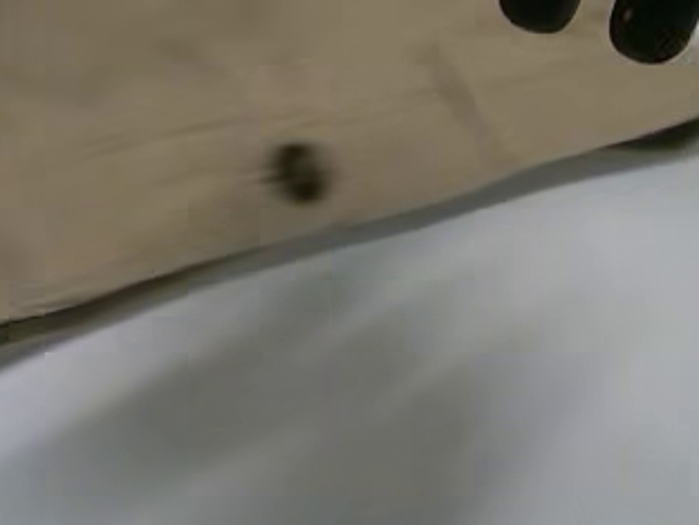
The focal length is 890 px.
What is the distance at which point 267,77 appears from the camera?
0.298 m

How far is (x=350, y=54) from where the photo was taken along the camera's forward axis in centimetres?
31.4

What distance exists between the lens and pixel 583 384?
254mm

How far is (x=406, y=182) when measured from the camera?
28.6 centimetres

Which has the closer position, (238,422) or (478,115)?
(238,422)

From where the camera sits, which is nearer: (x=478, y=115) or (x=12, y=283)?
(x=12, y=283)

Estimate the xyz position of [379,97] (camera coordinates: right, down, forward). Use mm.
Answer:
(11, -58, 305)

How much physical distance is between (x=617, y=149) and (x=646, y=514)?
17.2 cm

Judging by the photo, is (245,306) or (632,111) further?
(632,111)

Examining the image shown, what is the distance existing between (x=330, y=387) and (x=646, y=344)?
10.7 cm

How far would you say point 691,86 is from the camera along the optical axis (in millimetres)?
354

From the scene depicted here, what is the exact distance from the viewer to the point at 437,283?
26.4cm

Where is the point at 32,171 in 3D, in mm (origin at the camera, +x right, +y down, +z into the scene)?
(-90, -26, 248)

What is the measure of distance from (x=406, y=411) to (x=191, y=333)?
5.7 cm

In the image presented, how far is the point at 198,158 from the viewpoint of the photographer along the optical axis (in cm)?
26.8

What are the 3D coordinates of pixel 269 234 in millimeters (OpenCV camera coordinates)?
(-23, -8, 255)

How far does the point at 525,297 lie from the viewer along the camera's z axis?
0.272 meters

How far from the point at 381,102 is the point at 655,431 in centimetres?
13.6

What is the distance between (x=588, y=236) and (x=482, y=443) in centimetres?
10.6

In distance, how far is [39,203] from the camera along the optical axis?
24.1cm

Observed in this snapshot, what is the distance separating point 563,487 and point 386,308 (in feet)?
0.212
